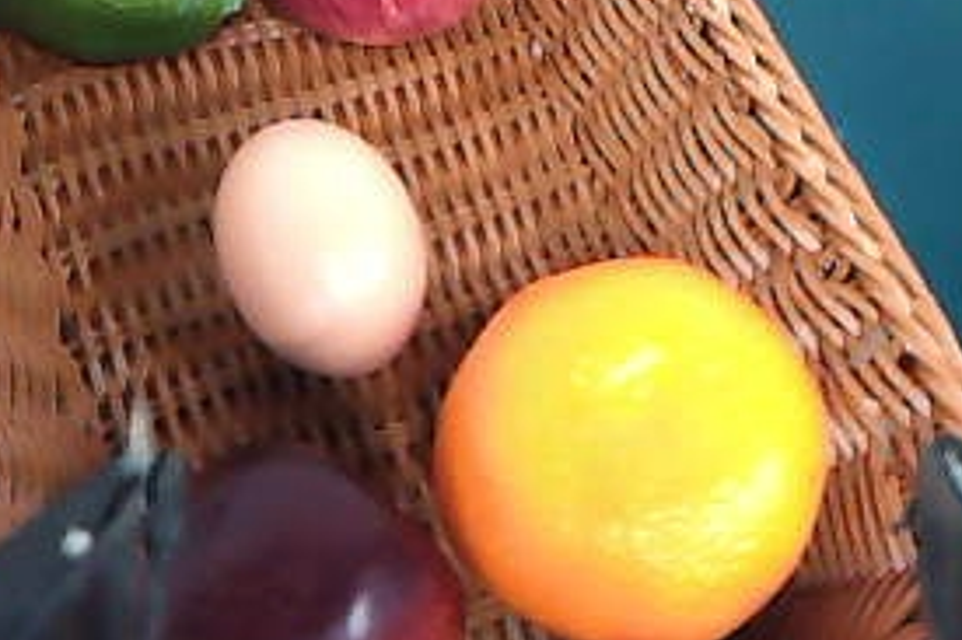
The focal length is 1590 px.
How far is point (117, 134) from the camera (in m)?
0.386
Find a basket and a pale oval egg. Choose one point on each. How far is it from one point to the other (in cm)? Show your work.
Basket: at (620, 110), depth ≈ 38.5 cm
Pale oval egg: at (316, 225), depth ≈ 33.2 cm
Gap across the image ≈ 7.0 cm
Depth gap = 38.5 - 33.2 = 5.3 cm
Distance = √(gap across the image² + depth gap²) = √(7.0² + 5.3²) = 8.8 cm
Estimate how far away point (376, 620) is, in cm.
27.6
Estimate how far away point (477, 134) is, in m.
0.396
